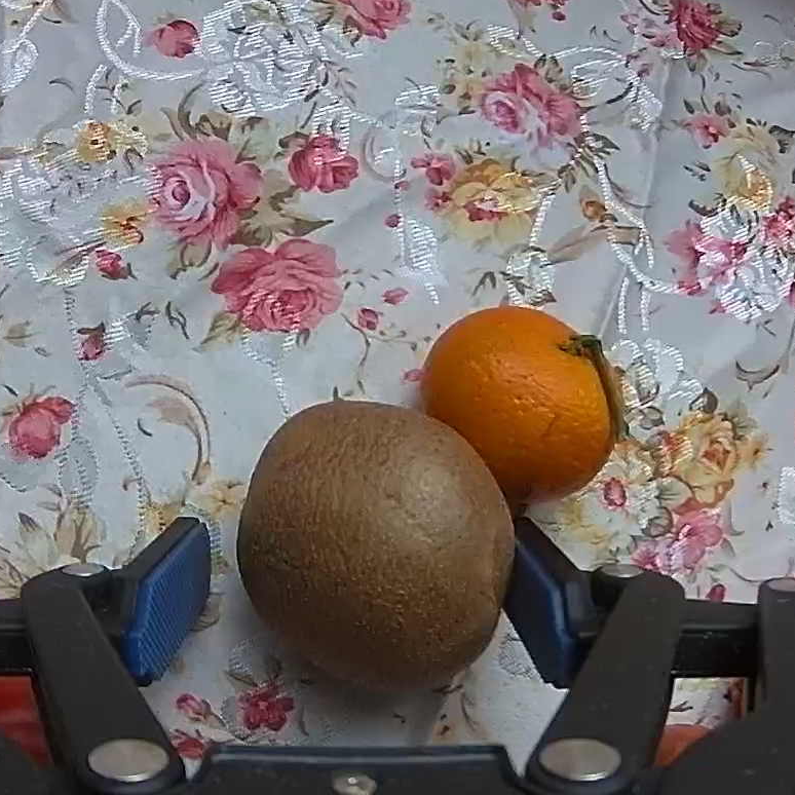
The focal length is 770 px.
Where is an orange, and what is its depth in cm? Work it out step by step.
Pixel: (521, 403)
Edge pixels: (459, 319), (599, 471)
Apparent size = sqrt((599 - 459)^2 + (471 - 319)^2) = 207 px
Real size: about 4.2 cm
Distance = focal length * real size / apparent size = 770 * 4.2 / 207 = 15.6 cm
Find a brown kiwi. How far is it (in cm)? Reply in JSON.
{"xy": [377, 544], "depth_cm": 11.5}
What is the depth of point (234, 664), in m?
0.158
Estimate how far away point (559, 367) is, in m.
0.147
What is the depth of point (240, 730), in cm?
15.4
